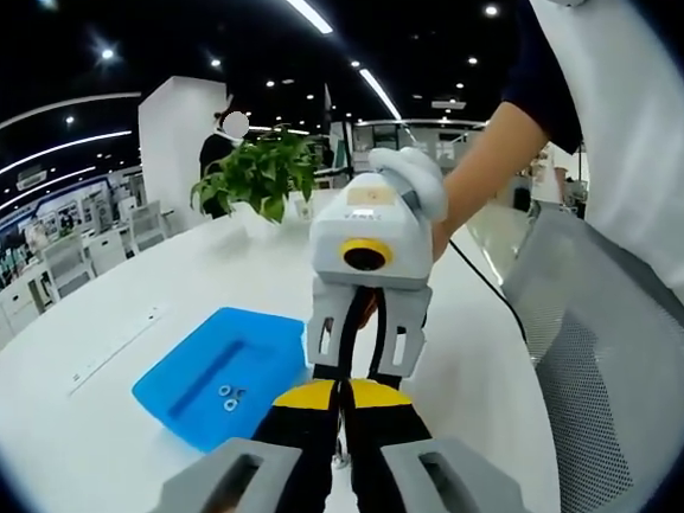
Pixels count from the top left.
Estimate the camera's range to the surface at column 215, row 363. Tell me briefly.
25.4 cm, roughly.
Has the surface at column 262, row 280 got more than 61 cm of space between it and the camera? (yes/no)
no
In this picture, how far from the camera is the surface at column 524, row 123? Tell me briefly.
About 19.0 cm.
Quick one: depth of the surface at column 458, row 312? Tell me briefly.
Roughly 32.3 cm.
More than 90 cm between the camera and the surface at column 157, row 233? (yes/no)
yes
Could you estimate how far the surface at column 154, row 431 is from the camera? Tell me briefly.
Somewhere near 15.1 cm.
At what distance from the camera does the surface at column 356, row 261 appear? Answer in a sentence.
That's 13.7 cm.
